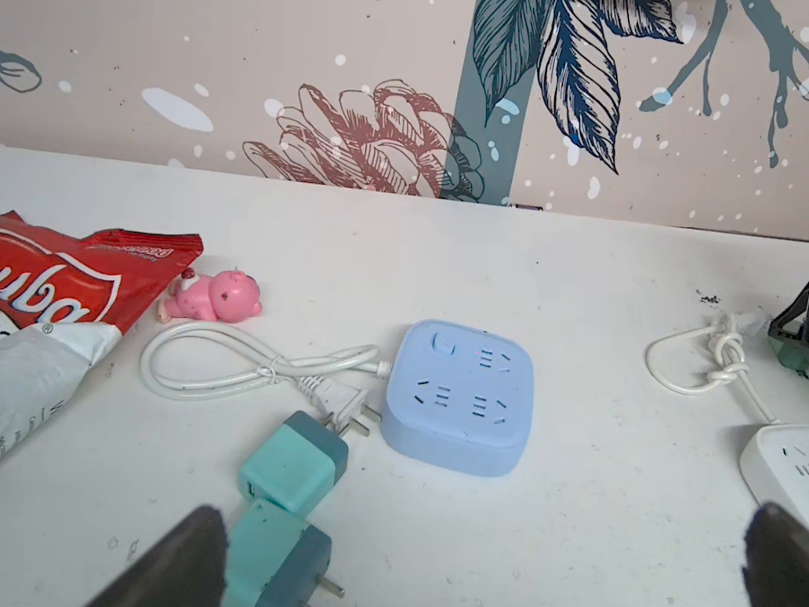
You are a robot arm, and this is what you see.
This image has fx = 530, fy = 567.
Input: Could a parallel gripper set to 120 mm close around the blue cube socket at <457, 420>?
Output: yep
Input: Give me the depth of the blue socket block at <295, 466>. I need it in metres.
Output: 0.289 m
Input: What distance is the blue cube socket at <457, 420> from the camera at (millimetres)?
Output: 332 mm
